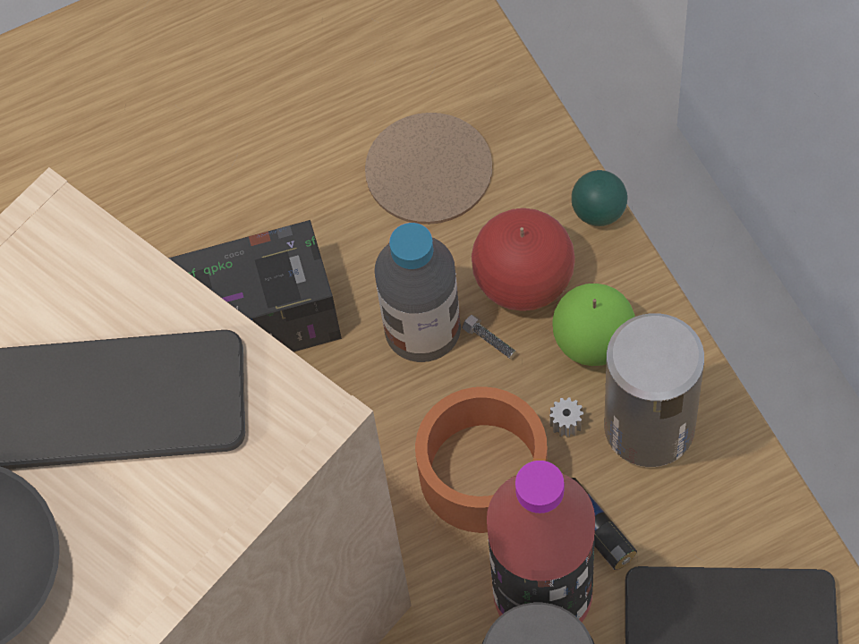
### Report the depth value at the coaster near (429, 168). Give it in m.
1.63 m.

### For this photo, is the surface at (1, 418) or the bottle near (418, 294) closer to the camera?
The surface at (1, 418) is nearer.

### Does the gear near (566, 417) fall at a range of less than 3 m from the camera?
Yes.

### How far is the surface at (803, 432) from me, looking through this camera in m?
Depth: 2.24 m.

